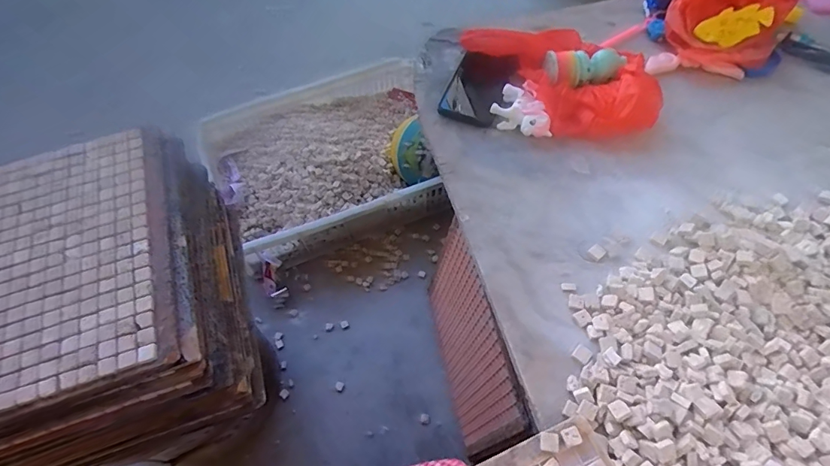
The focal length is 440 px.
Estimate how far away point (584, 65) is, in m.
0.61
